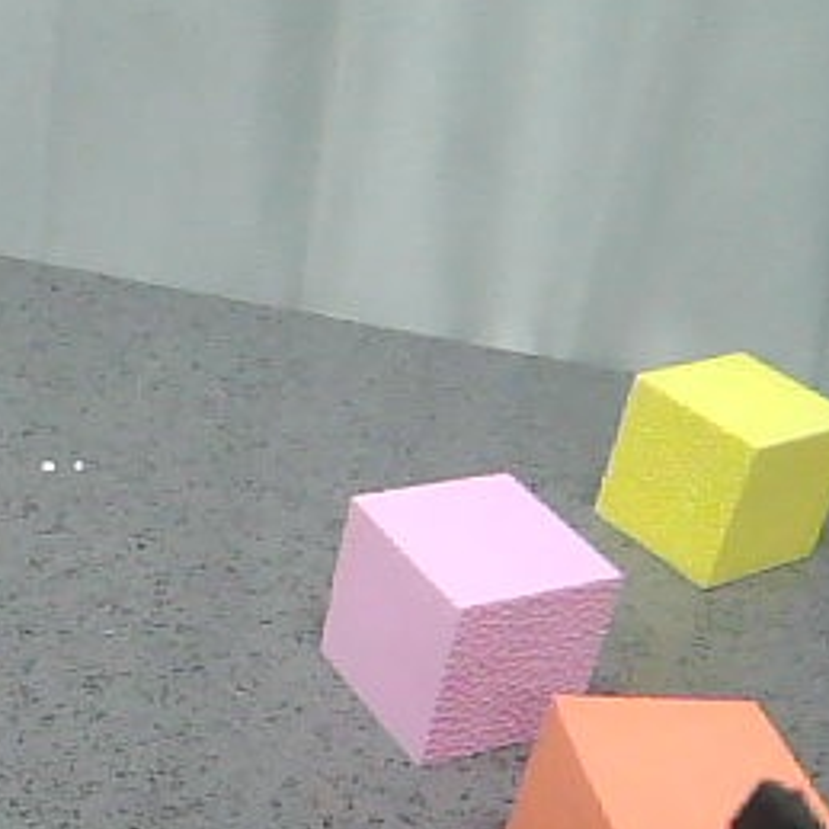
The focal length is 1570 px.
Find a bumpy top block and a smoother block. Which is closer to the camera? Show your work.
Bumpy top block: at (734, 452), depth ≈ 54.6 cm
Smoother block: at (635, 788), depth ≈ 37.7 cm
Comparison: 37.7 < 54.6
Closer: smoother block
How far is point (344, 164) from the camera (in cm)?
68.4
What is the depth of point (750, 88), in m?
0.65
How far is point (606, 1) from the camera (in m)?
0.64
